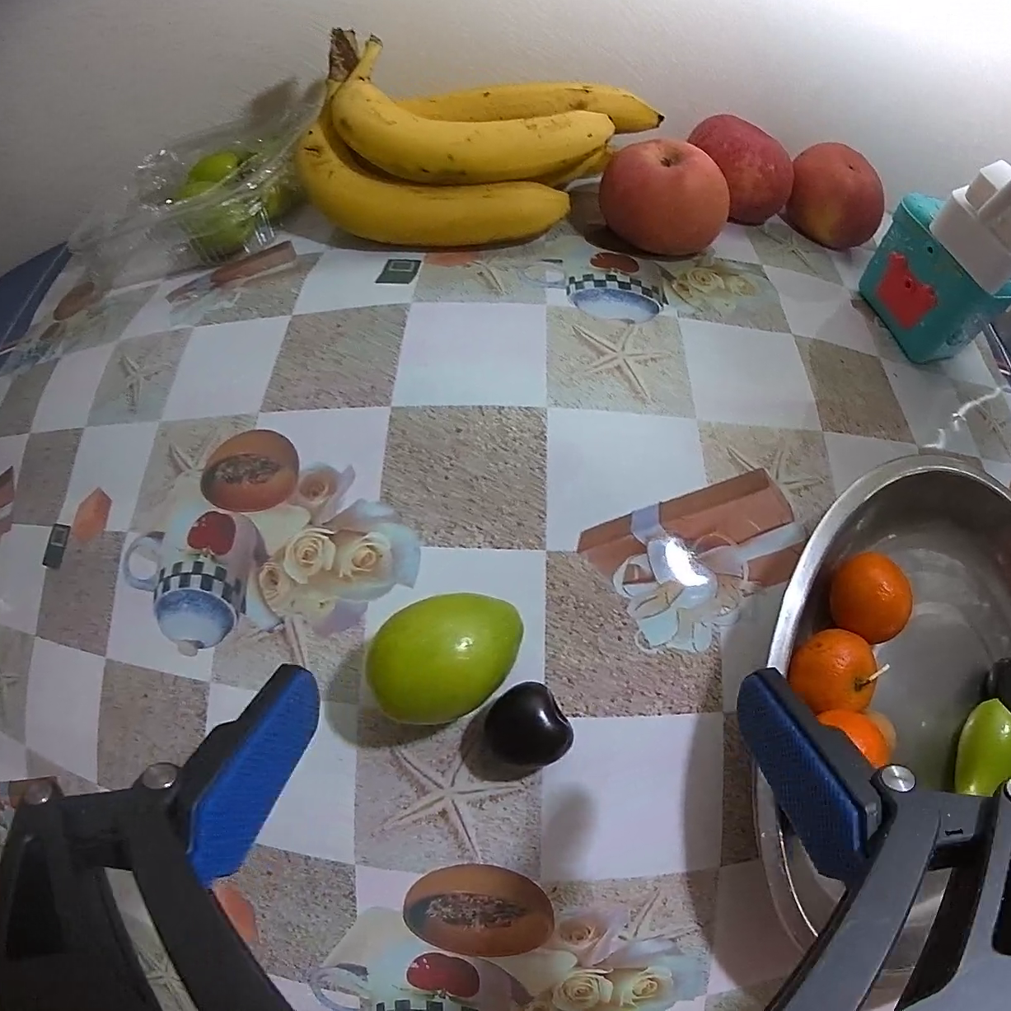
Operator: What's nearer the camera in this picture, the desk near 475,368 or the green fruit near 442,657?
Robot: the green fruit
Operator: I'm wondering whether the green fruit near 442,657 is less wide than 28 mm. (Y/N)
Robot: N
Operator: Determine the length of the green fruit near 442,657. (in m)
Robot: 0.054 m
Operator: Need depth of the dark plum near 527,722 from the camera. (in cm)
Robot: 14.9 cm
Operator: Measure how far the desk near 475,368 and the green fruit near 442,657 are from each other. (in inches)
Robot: 5.1 in
